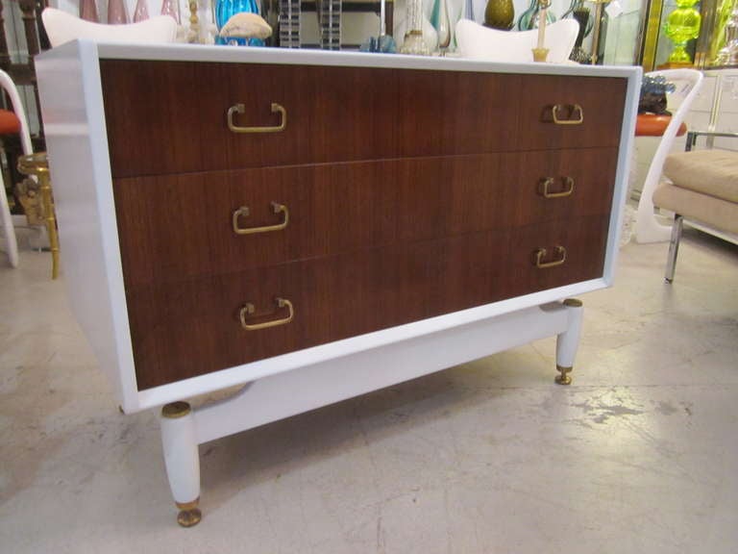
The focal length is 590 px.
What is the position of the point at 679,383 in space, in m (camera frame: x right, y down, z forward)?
(0.73, 0.25, 1.38)

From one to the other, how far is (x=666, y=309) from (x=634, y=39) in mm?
2546

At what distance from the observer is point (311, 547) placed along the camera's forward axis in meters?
0.88

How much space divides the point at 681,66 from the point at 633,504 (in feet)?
10.2

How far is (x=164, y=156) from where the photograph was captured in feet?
2.47

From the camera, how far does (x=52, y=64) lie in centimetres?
86

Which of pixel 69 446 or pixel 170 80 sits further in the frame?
pixel 69 446

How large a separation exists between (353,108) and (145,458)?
742 millimetres

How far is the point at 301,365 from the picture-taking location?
927 millimetres

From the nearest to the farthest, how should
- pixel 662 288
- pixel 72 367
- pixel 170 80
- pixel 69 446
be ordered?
pixel 170 80 → pixel 69 446 → pixel 72 367 → pixel 662 288

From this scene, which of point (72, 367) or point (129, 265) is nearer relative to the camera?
point (129, 265)

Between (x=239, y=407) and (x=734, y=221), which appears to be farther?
(x=734, y=221)

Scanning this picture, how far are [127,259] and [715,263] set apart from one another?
89.5 inches

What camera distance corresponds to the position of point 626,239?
8.50ft

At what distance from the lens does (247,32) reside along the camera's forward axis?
38.1 inches

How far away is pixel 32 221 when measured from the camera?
232cm

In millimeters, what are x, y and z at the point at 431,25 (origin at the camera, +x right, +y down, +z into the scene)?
(223, -889, 2078)

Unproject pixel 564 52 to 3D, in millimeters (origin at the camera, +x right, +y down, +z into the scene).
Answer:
(516, -592, 1550)

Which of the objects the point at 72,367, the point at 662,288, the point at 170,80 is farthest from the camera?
the point at 662,288

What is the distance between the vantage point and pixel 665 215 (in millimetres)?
3078

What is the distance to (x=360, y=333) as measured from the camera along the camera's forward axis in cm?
100

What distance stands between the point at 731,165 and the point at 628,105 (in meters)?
0.80

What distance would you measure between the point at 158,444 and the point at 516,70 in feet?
3.17
